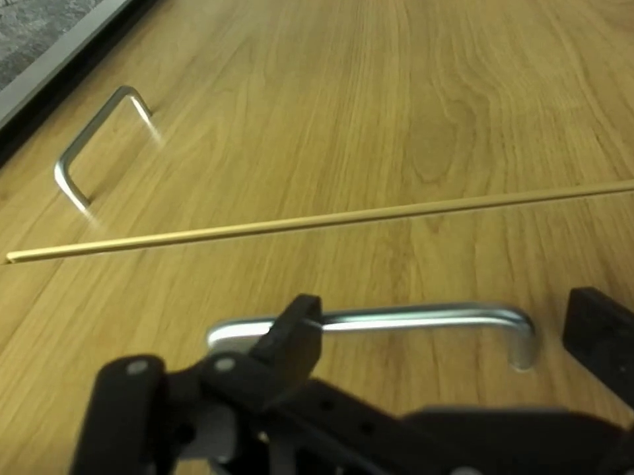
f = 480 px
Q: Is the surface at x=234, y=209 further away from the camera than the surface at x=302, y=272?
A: yes
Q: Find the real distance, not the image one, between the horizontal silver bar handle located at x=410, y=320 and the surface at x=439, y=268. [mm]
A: around 49 mm
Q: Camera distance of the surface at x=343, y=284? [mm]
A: around 208 mm
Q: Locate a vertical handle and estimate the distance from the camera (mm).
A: x=94, y=124, 315 mm
